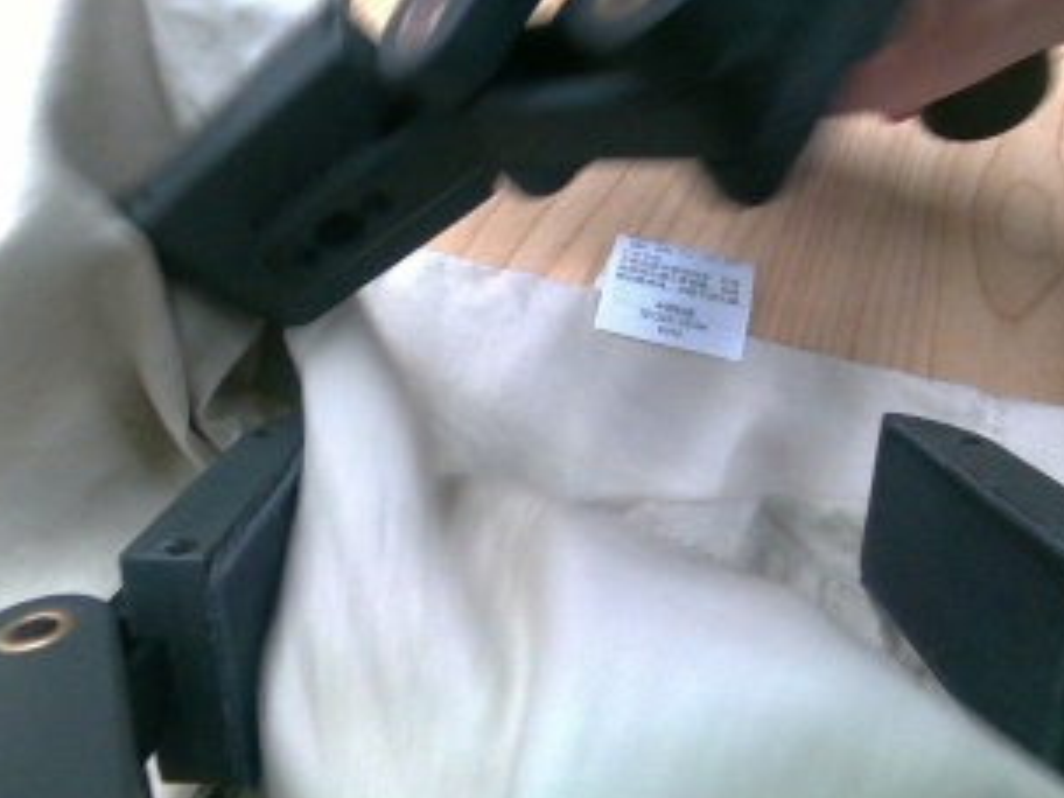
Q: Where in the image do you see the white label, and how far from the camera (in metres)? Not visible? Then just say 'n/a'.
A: 673,292, 0.148 m
